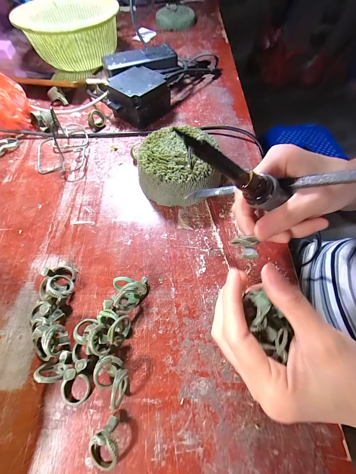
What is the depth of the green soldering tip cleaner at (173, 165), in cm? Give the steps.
Edges: (138, 174), (221, 174)
True span ≈ 10.7 cm
Apparent span = 221 - 138 = 83 px
Focal length ≈ 190 px
Depth = focal length · true span / apparent span = 190 · 10.7 / 83 = 24.5 cm
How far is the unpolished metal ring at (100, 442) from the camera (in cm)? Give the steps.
Edges: (110, 415), (109, 470)
True span ≈ 4.0 cm
Apparent span = √((110 - 109)² + (470 - 415)²) = 55 px
Depth = focal length · true span / apparent span = 190 · 4.0 / 55 = 13.8 cm
